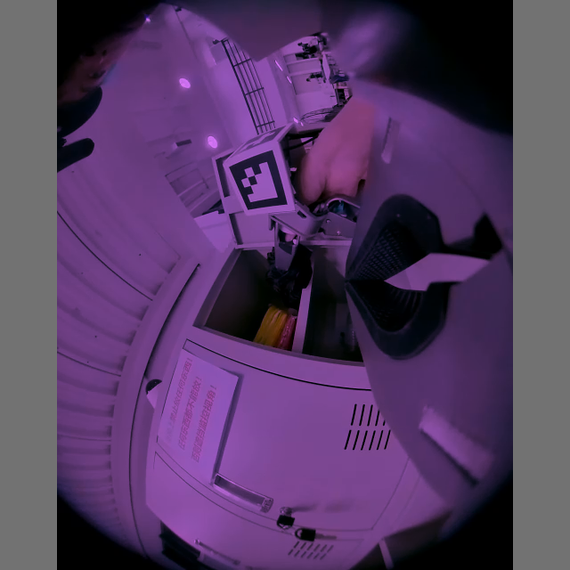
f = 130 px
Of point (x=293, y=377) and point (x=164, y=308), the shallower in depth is point (x=293, y=377).
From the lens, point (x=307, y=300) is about 28.2 centimeters away.
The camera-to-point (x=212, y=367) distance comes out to 19.1 centimeters.
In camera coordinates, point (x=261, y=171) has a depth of 9.9 centimeters.
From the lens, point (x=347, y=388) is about 13.6 centimeters away.
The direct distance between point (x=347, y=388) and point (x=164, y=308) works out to 123.3 centimeters.
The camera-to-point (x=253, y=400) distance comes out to 15.2 centimeters.
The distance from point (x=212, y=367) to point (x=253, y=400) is 9.0 centimeters.
